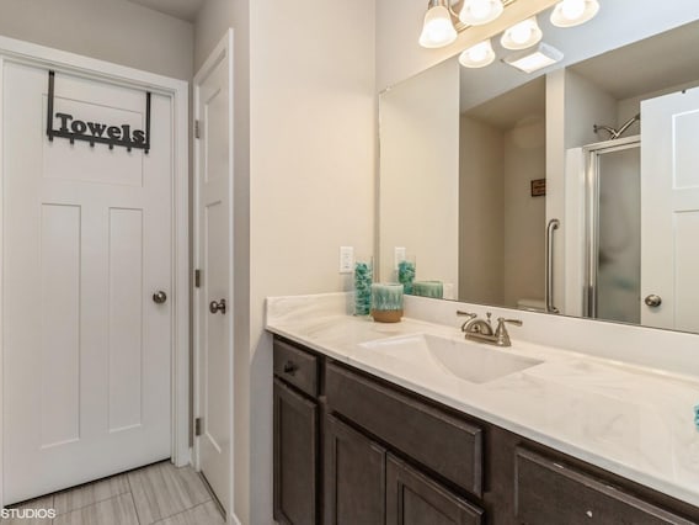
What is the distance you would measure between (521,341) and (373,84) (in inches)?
53.6

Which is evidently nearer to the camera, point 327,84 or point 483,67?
point 483,67

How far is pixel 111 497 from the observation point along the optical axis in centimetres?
184

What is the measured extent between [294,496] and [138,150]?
186cm

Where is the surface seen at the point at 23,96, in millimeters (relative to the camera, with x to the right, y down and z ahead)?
(-1525, -776, 1759)

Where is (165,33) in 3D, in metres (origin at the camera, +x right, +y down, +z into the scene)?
(-1.00, -1.24, 2.04)

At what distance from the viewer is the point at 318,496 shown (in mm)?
1231

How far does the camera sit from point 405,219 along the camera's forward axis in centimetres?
172

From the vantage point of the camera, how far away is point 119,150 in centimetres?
200

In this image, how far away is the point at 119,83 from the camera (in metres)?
1.96

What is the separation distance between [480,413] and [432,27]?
135 cm

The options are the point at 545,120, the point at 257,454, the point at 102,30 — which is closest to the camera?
the point at 545,120

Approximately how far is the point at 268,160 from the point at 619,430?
135cm

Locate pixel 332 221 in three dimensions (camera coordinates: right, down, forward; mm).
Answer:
(-75, -186, 1702)

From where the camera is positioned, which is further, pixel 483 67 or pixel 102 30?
pixel 102 30

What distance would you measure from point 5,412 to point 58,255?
0.75m

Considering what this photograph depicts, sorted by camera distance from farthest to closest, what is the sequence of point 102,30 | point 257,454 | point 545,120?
point 102,30
point 257,454
point 545,120

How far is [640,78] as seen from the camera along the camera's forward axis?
99 centimetres

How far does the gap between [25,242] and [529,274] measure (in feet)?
7.21

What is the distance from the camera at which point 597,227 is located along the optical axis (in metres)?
1.11

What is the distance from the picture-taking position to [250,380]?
149 cm

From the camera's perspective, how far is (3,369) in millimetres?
1713
